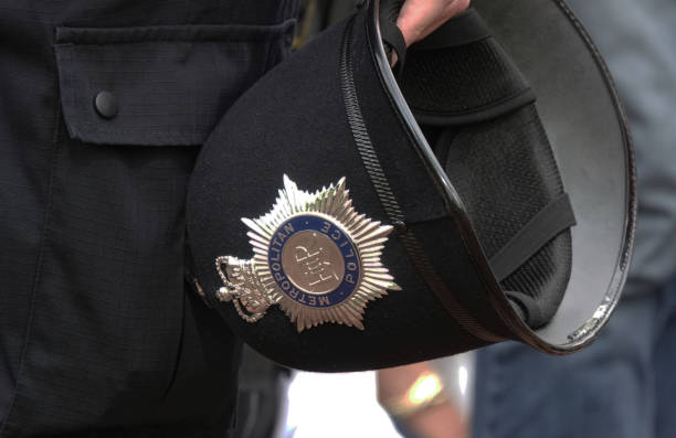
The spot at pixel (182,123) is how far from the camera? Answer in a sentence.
Its depth is about 0.946 metres.
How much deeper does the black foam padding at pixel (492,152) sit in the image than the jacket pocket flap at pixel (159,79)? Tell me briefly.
Something like 0.141 metres.
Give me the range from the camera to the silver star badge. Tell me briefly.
Approximately 0.890 metres.
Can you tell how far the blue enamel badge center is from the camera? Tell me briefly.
About 0.888 metres.
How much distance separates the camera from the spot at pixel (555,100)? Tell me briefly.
Looks like 1.118 metres.
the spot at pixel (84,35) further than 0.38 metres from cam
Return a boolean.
True
